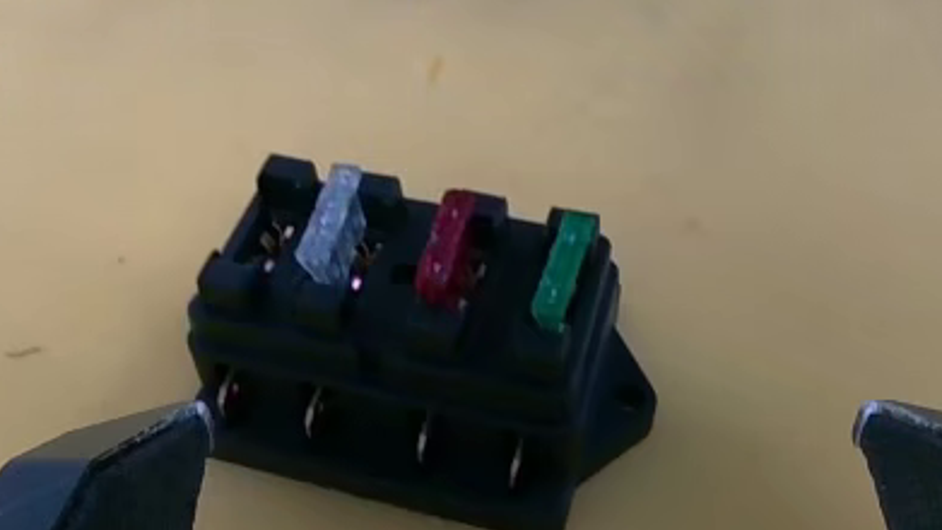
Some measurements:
the black fuse box breadth	4.7 cm.
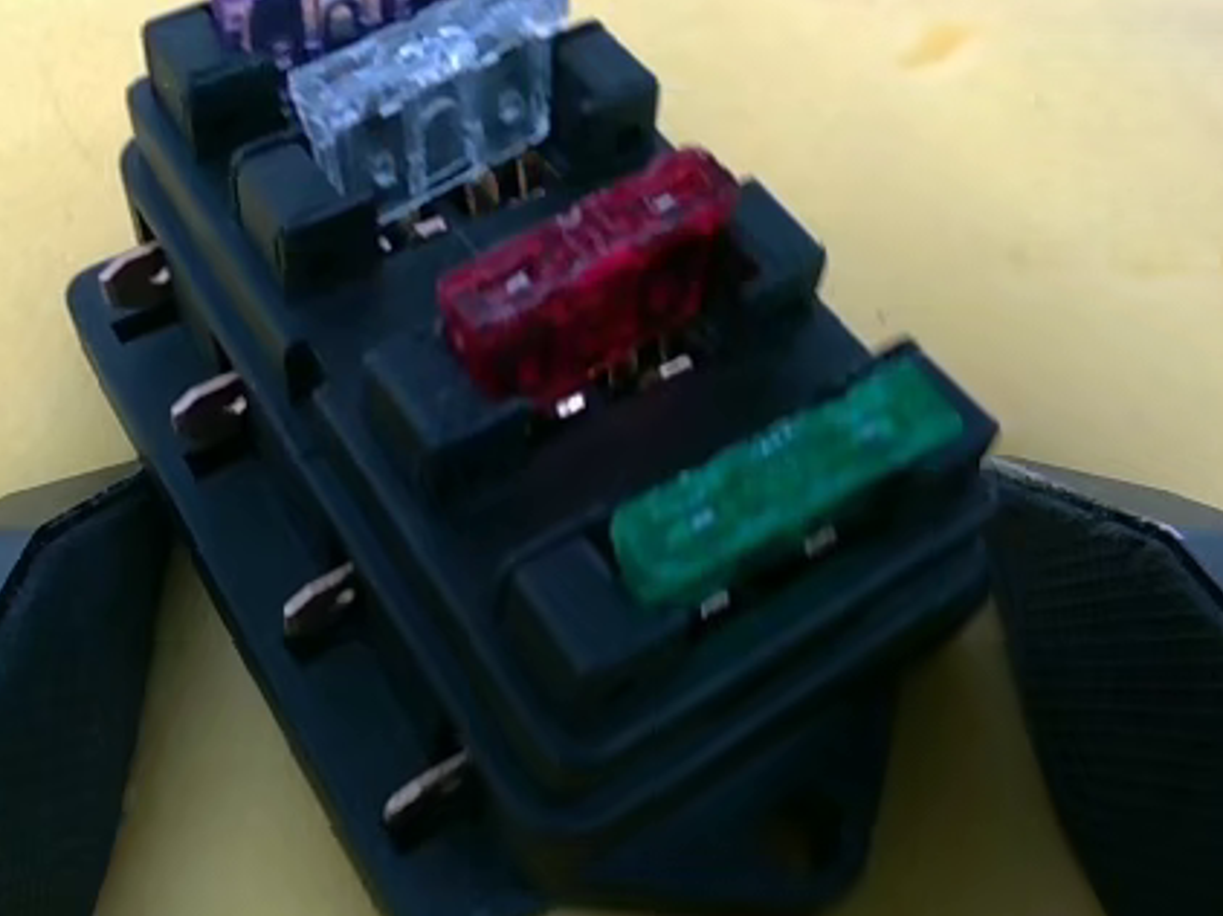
the red fuse at x=601, y=279 breadth	1.1 cm.
